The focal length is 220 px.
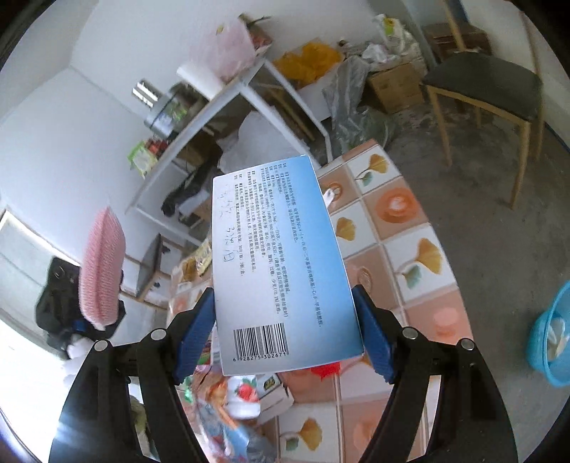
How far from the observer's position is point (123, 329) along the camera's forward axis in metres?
1.48

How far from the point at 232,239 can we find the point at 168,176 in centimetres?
201.7

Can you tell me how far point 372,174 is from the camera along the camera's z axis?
1.163 feet

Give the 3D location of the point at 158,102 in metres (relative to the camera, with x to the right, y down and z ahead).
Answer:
(-0.590, -0.636, 0.781)

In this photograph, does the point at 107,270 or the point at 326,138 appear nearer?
the point at 107,270

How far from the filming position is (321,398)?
219 millimetres

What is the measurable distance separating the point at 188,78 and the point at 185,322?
771mm

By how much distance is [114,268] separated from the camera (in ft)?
0.41

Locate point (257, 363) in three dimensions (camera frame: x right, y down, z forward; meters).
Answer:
(-0.011, 0.057, 0.086)

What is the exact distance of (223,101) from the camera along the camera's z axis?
0.66 m

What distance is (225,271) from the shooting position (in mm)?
110

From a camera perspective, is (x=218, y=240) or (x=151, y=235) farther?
(x=151, y=235)

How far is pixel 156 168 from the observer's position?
91.0cm

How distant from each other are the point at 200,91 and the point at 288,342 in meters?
0.79

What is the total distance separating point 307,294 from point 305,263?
0.02 metres

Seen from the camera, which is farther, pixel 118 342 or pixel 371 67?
pixel 118 342

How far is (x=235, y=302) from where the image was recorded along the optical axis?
0.10 m

